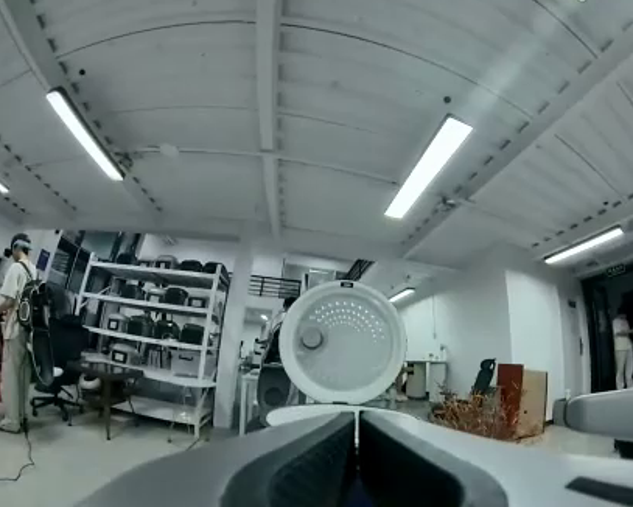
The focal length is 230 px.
depth reading for the point at (316, 314): 0.5 meters
estimated depth of the point at (510, 184): 2.0 meters
point-to-point distance the open lid at (341, 347)–the point at (419, 230): 3.1 meters
the point at (472, 114) ↔ the point at (262, 216) distance: 2.7 meters
true distance the point at (510, 184) to the point at (279, 100): 2.4 meters
farther target (the open lid at (341, 347), the point at (299, 237)): the point at (299, 237)
